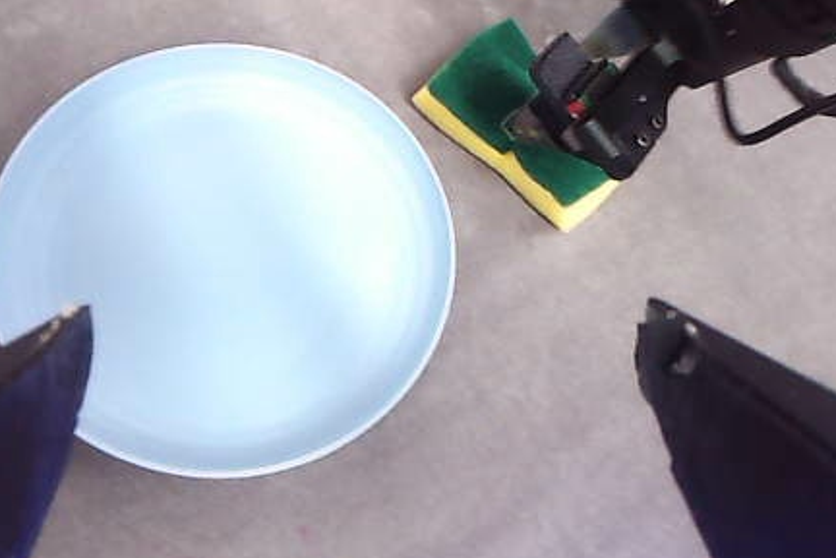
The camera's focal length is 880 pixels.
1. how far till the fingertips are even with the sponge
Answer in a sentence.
It's 302 millimeters.
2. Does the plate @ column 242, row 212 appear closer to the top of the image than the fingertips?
Yes.
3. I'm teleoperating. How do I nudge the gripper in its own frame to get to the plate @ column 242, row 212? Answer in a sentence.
You'd move 59 millimeters left, 99 millimeters down and 263 millimeters forward.
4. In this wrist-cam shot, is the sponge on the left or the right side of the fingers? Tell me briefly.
Right, that's it.
